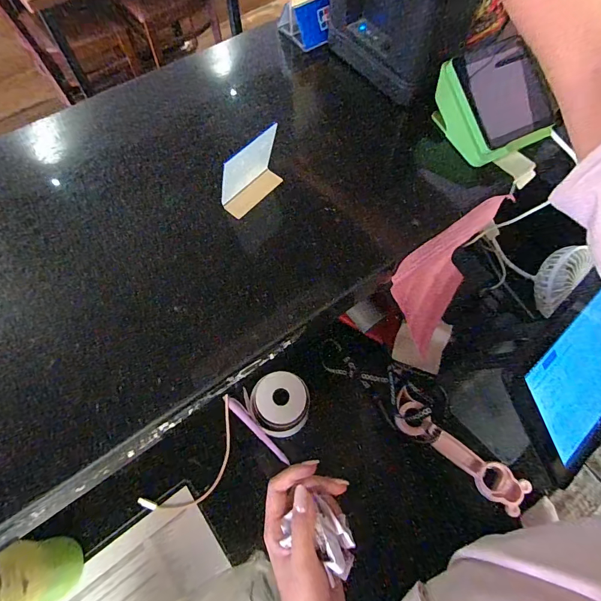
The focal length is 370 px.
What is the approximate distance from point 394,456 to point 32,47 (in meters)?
1.955

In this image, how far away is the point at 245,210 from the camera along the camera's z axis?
13.54 inches

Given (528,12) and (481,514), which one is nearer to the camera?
(528,12)

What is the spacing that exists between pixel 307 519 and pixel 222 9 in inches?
85.52

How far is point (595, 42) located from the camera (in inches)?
7.71

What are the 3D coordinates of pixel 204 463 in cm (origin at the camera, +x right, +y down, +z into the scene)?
(-13.5, 23.0, 52.4)

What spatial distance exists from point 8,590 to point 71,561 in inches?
4.53

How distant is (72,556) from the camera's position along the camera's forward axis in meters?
0.453

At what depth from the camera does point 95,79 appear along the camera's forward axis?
149.3cm

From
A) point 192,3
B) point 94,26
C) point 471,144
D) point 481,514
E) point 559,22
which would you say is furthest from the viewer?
point 192,3

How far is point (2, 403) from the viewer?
11.16 inches

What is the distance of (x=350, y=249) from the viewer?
22.20 inches

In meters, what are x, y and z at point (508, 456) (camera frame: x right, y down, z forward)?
(0.295, 0.220, 0.526)

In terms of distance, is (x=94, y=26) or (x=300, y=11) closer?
(x=300, y=11)

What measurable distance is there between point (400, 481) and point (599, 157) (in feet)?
1.589

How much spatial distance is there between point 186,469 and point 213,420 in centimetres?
7.3

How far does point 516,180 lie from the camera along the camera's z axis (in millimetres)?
362

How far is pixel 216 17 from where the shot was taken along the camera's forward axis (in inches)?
70.28

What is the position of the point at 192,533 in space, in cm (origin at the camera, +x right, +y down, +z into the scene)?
(-14.2, 30.7, 48.9)

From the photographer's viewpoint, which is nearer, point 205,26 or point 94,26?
point 94,26

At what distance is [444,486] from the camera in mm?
523

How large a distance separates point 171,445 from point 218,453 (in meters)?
0.067

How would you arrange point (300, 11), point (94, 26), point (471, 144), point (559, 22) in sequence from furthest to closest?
1. point (94, 26)
2. point (300, 11)
3. point (471, 144)
4. point (559, 22)
